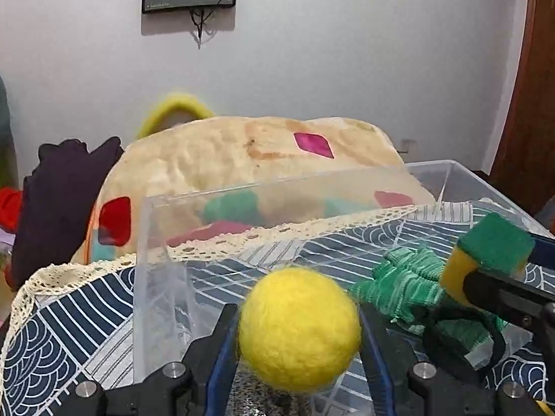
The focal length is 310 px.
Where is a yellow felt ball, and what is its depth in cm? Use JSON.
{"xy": [300, 322], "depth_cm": 9.7}
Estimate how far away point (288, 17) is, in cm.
114.3
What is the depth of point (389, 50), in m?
1.372
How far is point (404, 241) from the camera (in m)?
0.271
